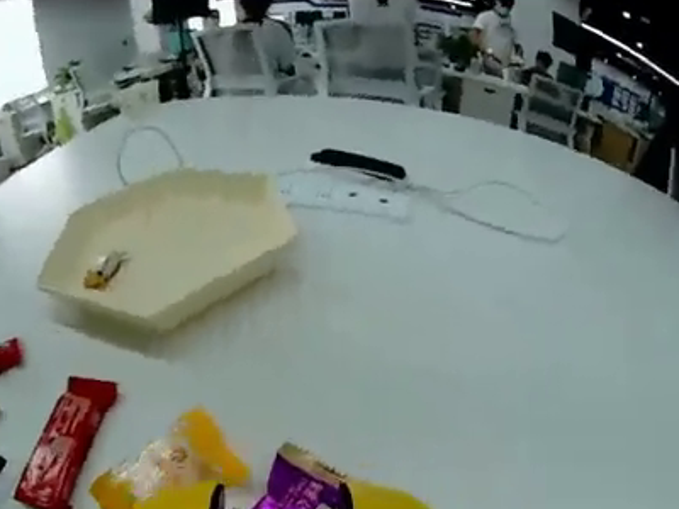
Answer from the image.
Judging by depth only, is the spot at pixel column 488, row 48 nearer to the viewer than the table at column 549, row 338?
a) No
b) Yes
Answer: a
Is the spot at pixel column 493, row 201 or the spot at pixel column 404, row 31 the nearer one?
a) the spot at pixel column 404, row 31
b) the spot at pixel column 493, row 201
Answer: b
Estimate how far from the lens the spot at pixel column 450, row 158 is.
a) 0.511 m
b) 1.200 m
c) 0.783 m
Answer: a
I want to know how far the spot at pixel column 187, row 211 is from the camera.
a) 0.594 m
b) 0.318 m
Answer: b
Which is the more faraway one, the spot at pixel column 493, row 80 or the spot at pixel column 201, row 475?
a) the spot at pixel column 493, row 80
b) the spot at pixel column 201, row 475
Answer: a
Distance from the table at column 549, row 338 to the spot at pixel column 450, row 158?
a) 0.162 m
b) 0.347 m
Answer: b
